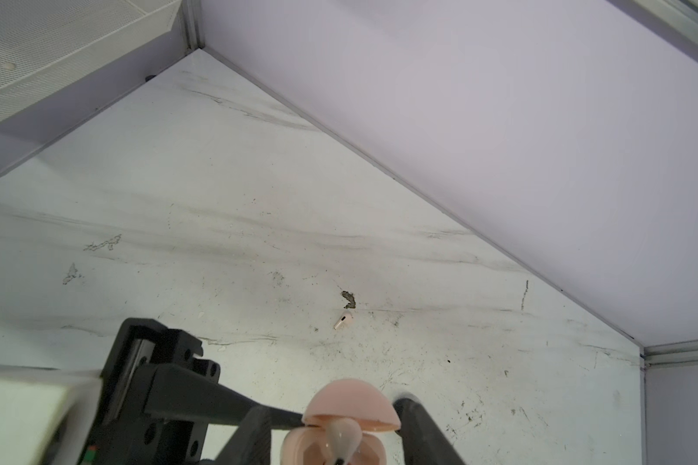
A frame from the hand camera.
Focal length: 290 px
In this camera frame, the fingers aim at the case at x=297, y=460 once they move down.
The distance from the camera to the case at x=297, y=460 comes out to five inches.
